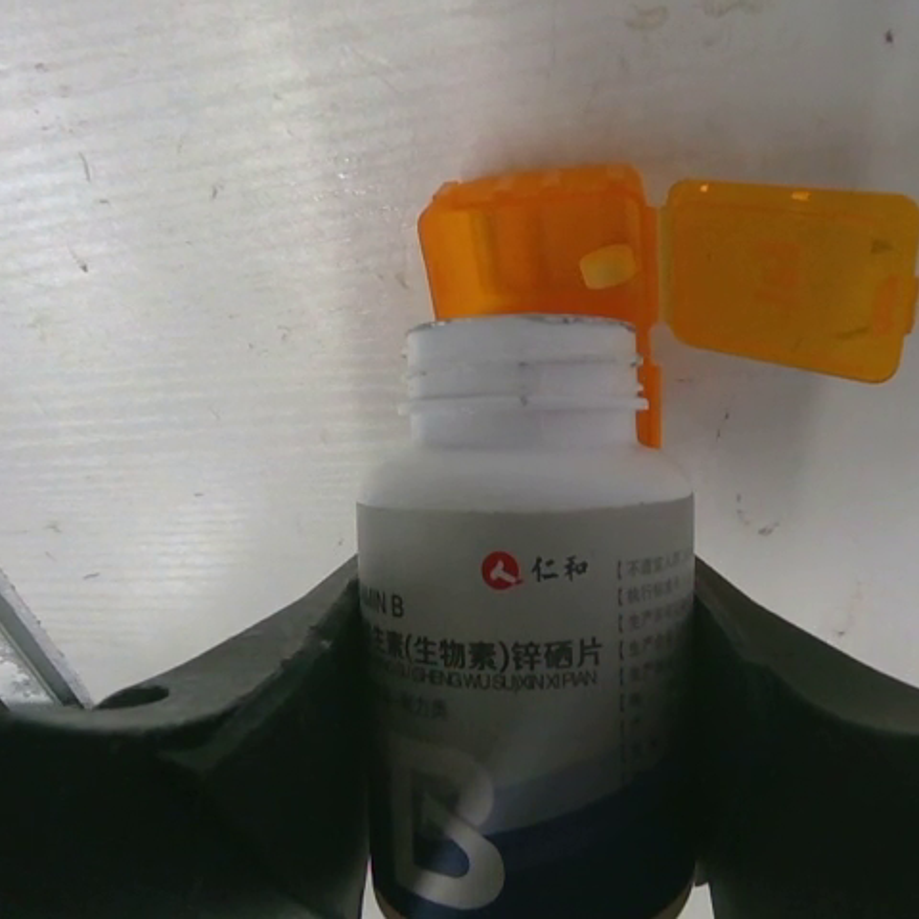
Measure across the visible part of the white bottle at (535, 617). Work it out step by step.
Actual size ~ 4.5 cm
Edges: (364, 617), (688, 617)
Size in the image = 688 - 364 = 324 px
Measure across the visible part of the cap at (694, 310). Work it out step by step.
Actual size ~ 7.7 cm
Edges: (430, 282), (906, 334)
Size in the image = sqrt((906 - 430)**2 + (334 - 282)**2) = 479 px
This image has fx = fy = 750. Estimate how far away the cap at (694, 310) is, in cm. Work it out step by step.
Depth = focal length * actual size / size in the image = 750 * 7.7 / 479 = 12.1 cm
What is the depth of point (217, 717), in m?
0.062
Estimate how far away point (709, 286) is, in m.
0.120
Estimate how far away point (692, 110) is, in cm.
13.1
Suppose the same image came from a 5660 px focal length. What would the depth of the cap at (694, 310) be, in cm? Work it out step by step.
Depth = focal length * actual size / size in the image = 5660 * 7.7 / 479 = 91.0 cm
